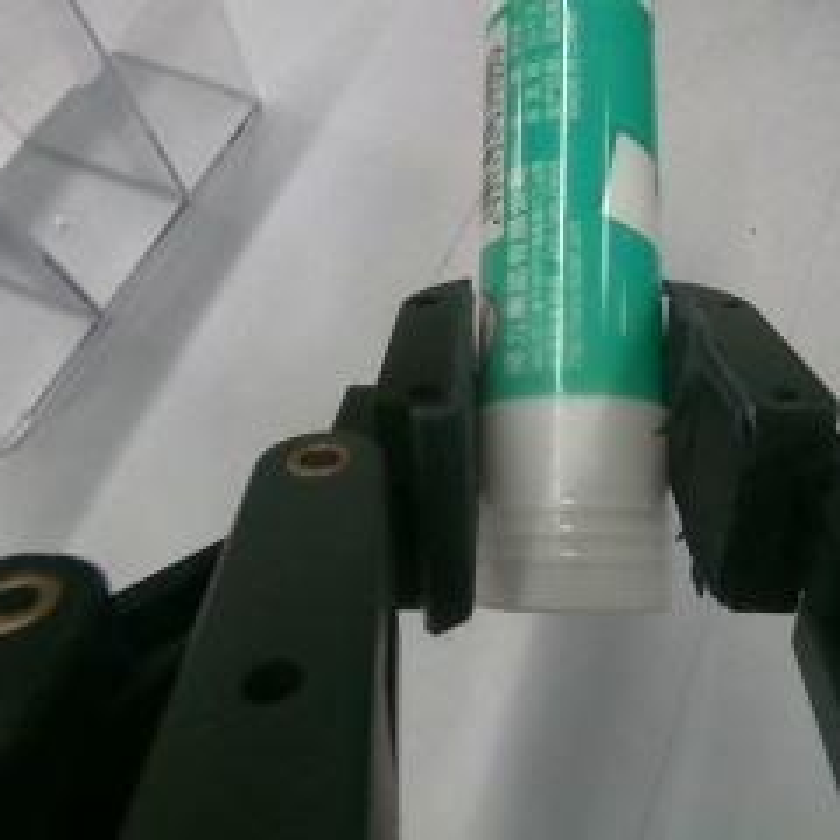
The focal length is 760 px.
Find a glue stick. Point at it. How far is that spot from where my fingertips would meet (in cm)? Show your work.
Where the fingertips would meet: pixel (551, 387), depth ~ 10.8 cm
Glue stick: pixel (572, 302), depth ~ 8.7 cm
Ahead = object depth - fingertip depth = 8.7 - 10.8 = -2.1 cm
Right of the fingertips ~ 0.1 cm
Down from the fingertips ~ -0.9 cm
Distance = sqrt(ahead**2 + right**2 + down**2) = sqrt((-2.1)**2 + 0.1**2 + (-0.9)**2) = 2.3 cm
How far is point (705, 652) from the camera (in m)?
0.16
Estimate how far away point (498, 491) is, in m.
0.09
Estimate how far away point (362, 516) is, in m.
0.07
